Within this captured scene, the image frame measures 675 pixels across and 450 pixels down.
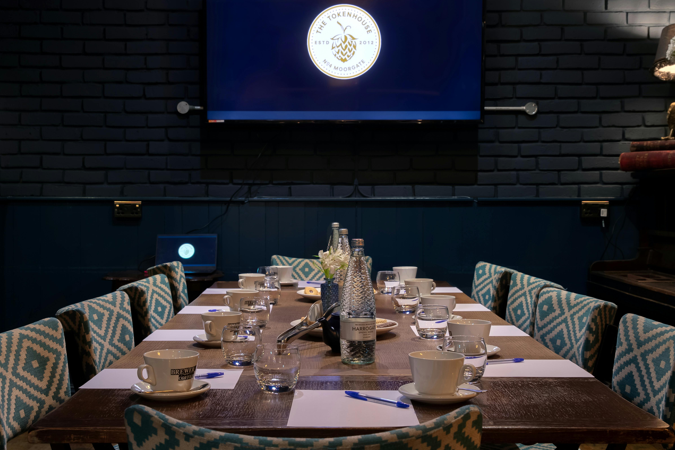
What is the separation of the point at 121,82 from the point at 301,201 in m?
1.32

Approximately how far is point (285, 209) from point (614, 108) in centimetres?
213

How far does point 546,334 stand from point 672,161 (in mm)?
1671

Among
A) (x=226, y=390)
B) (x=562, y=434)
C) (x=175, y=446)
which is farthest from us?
(x=226, y=390)

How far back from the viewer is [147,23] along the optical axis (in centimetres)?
365

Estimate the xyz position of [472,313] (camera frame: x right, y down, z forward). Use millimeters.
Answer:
(457, 299, 2031)

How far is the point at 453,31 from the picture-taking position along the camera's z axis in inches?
140

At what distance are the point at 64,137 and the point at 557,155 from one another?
304cm

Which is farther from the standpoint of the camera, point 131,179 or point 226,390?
point 131,179

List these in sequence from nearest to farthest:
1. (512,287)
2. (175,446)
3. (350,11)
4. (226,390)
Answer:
(175,446), (226,390), (512,287), (350,11)

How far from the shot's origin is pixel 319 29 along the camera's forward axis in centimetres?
356

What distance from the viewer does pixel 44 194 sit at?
3.67m

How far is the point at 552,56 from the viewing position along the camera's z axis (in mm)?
3691

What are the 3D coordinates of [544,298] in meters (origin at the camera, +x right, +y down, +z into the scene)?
(0.69, 0.25, 2.01)

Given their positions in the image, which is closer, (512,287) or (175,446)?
(175,446)

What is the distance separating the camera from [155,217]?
144 inches

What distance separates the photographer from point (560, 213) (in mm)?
3689

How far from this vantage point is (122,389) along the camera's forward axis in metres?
1.17

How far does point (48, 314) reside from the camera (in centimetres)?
368

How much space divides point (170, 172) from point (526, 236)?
7.33 ft

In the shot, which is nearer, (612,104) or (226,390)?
(226,390)

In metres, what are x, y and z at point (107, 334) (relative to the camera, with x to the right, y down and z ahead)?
(-0.69, 0.33, 1.82)

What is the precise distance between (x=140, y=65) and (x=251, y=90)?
72 centimetres
